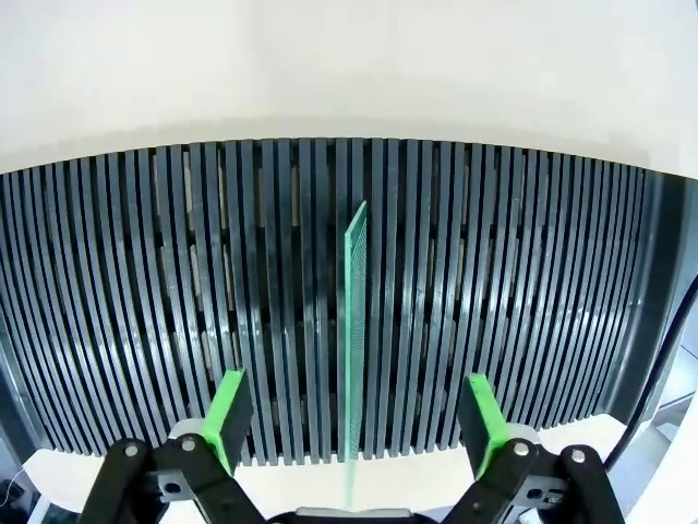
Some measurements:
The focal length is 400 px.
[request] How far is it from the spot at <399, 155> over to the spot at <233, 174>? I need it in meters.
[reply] 0.074 meters
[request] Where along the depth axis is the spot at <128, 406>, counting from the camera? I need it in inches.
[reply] 7.3 inches
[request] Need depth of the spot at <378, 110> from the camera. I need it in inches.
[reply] 7.1 inches
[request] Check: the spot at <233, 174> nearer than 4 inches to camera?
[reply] no
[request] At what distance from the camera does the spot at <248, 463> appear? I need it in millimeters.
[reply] 205 millimeters
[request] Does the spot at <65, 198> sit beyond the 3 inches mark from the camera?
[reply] yes
